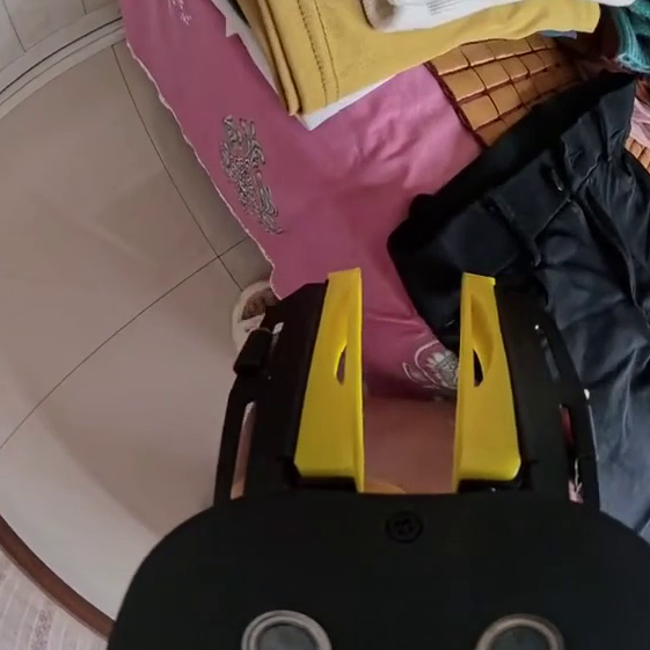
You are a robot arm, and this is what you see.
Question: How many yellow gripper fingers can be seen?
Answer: Two

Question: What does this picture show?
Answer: A gripper with its jaws apart is held over a pink embroidered cloth with a black garment and other pieces of fabric on it, beside a pale tiled floor.

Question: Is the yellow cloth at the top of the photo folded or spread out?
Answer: It is folded.

Question: For this image, is the bamboo mat near (509, 82) less than 6 inches away from the camera?
Answer: No

Question: Which is farther from the spot the photo was taken from, point (260, 264) or point (497, 177)? Reply in plain English.
Answer: Point (260, 264), by depth.

Question: What's the z-distance of the black long pants near (590, 249) from the camera? Reply in plain English.
Answer: It's 7.9 inches away.

